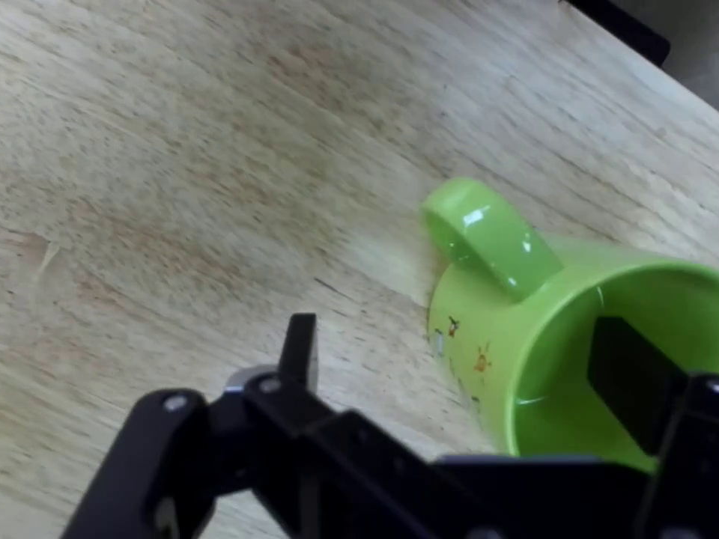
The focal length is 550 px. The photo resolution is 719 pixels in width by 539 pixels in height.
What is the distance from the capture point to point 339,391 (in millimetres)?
244

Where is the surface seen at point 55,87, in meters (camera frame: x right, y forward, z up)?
(-0.116, 0.210, 0.070)

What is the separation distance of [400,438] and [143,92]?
18.3 cm

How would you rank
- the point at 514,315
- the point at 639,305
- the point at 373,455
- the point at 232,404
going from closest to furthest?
the point at 373,455, the point at 232,404, the point at 514,315, the point at 639,305

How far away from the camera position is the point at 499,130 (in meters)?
0.23

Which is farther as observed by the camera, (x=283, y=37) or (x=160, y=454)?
(x=283, y=37)

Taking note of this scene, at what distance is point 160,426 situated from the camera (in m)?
0.10

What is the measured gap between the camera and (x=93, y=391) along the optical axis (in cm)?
23.2

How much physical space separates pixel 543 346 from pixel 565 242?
71 mm

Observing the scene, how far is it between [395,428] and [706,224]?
0.552ft

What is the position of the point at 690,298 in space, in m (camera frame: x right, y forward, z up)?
(0.104, 0.173, -0.009)

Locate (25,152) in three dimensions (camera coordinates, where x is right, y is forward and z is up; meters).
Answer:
(-0.129, 0.213, 0.045)

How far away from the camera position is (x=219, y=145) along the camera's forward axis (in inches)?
8.66

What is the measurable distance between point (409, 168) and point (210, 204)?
0.274 feet

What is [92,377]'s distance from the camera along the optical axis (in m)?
0.23

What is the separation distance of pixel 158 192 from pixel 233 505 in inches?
5.63

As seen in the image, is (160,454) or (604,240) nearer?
(160,454)

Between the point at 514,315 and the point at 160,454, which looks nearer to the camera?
the point at 160,454

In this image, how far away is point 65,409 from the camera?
23.2cm

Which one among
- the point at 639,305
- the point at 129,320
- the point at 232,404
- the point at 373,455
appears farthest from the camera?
the point at 129,320

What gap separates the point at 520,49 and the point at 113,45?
160 mm

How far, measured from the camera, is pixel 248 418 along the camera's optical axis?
11.3 cm

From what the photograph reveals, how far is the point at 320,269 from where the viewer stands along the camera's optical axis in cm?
23.3
